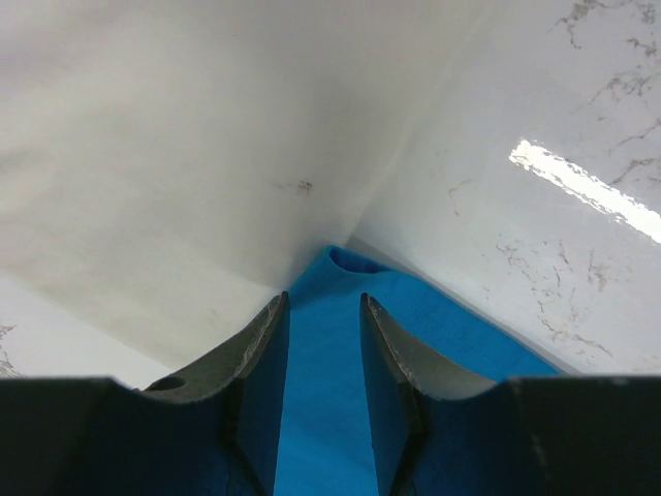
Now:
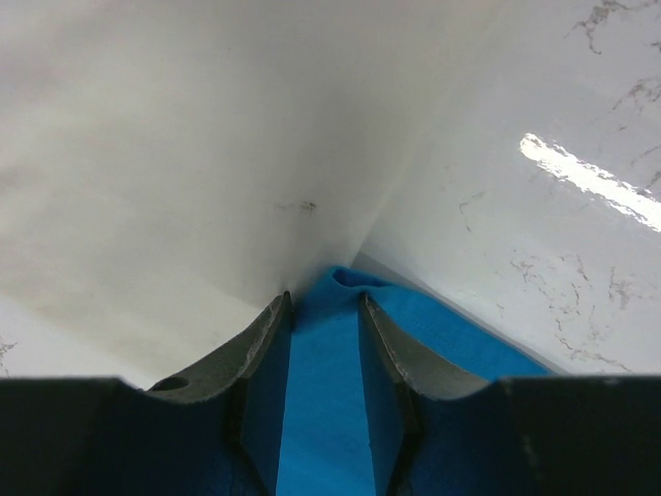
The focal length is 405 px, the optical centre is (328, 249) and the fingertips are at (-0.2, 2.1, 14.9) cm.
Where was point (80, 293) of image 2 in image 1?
[81, 273]
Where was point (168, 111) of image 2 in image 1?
[172, 96]
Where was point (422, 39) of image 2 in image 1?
[414, 34]
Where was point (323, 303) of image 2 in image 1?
[318, 283]
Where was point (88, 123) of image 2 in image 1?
[93, 107]
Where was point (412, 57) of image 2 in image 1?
[405, 50]
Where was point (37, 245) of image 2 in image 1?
[40, 225]
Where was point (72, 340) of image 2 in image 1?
[72, 321]
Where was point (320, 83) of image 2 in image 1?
[319, 71]
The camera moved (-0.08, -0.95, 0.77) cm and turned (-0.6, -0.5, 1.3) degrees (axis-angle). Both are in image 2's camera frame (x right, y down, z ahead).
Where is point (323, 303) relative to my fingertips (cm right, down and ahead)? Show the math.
Match in image 1: (318, 283)
Lens distortion: small
Without the rotation = (318, 283) rotated by (0.6, 0.5, -1.3) degrees = (322, 279)
Disparity in y = 279 - 303 = -24 px
Pixels from centre = 279 - 249 = 30 px
Depth = (focal length * move down - pixels from centre * move ahead) / disparity = (405 * (-0.95) - 30 * 0.77) / (-24) = (-384.75 - 23.1) / (-24) = -407.85 / (-24) = 17.0 cm
Right of the camera = (x - centre x) * depth / focal length = (323 - 328) * 17.0 / 405 = -0.2 cm
Down from the camera = (y - centre y) * depth / focal length = (303 - 249) * 17.0 / 405 = 2.3 cm
Offset = (right, down, depth) - fingertips = (-0.2, 2.3, 17.0) - (-0.2, 2.1, 14.9) = (0.0, 0.2, 2.1) cm
Between the fingers? maybe
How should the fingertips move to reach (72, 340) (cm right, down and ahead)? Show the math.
Match in image 1: (72, 321)
Lens distortion: small
Without the rotation = (72, 321) rotated by (0.6, 0.5, -1.3) degrees = (79, 322)
Disparity in y = 322 - 340 = -18 px
Pixels from centre = 322 - 249 = 73 px
Depth = (focal length * move down - pixels from centre * move ahead) / disparity = (405 * (-0.95) - 73 * 0.77) / (-18) = (-384.75 - 56.21) / (-18) = -440.96 / (-18) = 24.5 cm
Right of the camera ≈ -15.7 cm
Down from the camera ≈ 5.6 cm
Offset = (right, down, depth) - fingertips = (-15.7, 5.6, 24.5) - (-0.2, 2.1, 14.9) = (-15.5, 3.5, 9.6) cm
Between the fingers? no
